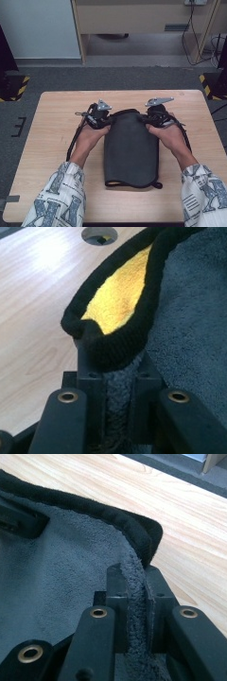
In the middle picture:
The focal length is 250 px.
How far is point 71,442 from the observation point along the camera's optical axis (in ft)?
0.173

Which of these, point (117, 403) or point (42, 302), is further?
point (42, 302)

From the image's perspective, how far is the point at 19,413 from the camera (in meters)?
0.187

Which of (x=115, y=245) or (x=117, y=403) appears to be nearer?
(x=117, y=403)

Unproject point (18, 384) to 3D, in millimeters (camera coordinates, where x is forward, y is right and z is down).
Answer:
(201, -82, 38)

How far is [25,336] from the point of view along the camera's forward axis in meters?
0.230

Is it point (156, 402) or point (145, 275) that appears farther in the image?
point (145, 275)

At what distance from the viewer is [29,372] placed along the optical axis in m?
0.209

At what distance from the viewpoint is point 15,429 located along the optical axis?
0.180m

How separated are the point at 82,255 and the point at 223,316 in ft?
0.725

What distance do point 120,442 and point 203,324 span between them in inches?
2.71

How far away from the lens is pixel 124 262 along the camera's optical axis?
0.110 meters

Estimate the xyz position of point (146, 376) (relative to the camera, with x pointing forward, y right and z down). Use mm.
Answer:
(78, 10, 11)

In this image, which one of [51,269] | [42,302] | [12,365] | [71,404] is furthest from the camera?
[51,269]

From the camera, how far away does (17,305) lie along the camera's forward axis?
0.250m

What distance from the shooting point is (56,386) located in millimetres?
204

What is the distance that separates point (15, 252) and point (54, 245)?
0.169 feet

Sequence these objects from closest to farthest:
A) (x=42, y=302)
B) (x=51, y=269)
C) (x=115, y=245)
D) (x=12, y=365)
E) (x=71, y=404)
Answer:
(x=71, y=404) → (x=12, y=365) → (x=42, y=302) → (x=51, y=269) → (x=115, y=245)

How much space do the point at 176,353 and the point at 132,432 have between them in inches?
1.79

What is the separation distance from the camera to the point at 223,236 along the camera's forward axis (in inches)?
4.75

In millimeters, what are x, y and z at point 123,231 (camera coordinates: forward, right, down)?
(340, 13, -148)

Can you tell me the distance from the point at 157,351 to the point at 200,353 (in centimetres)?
2.4

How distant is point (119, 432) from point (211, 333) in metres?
0.068
